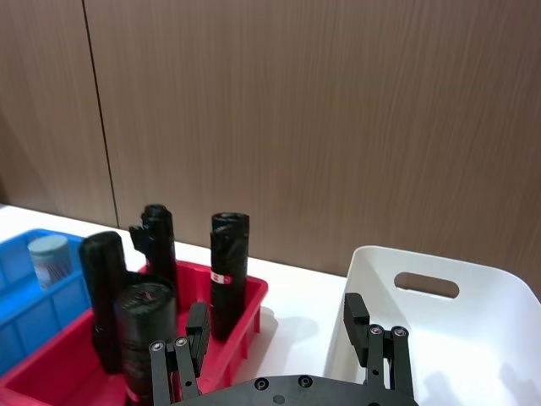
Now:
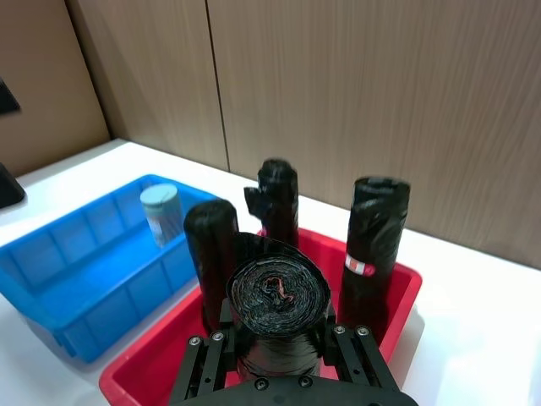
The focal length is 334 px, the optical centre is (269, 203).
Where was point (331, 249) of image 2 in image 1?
[202, 273]
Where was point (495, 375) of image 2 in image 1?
[323, 349]
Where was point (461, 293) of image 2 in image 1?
[305, 300]
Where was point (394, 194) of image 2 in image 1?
[238, 222]
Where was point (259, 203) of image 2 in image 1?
[142, 238]
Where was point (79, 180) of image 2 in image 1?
out of view
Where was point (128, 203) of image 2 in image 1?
[13, 257]
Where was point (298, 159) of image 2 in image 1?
[179, 210]
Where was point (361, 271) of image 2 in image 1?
[222, 282]
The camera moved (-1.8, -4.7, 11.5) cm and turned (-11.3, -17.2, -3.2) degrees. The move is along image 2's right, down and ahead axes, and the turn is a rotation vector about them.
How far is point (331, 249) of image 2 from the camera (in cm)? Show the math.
In image 1: (202, 273)
Lens distortion: small
Corrected for the turn = (202, 273) rotated by (11.3, 17.2, 3.2) degrees = (302, 204)
Parallax in y = 204 - 249 = -45 px
Pixels from centre = 204 - 203 = 1 px
Depth = (focal length * move down - pixels from centre * move ahead) / parallax = (334 * (-4.7) - 1 * 11.5) / (-45) = (-1569.8 - 11.5) / (-45) = -1581.3 / (-45) = 35.1 cm
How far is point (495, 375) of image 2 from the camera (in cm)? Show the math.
In image 1: (323, 349)
Lens distortion: small
Corrected for the turn = (323, 349) rotated by (11.3, 17.2, 3.2) degrees = (420, 291)
Parallax in y = 291 - 375 = -84 px
Pixels from centre = 291 - 203 = 88 px
Depth = (focal length * move down - pixels from centre * move ahead) / parallax = (334 * (-4.7) - 88 * 11.5) / (-84) = (-1569.8 - 1012) / (-84) = -2581.8 / (-84) = 30.7 cm
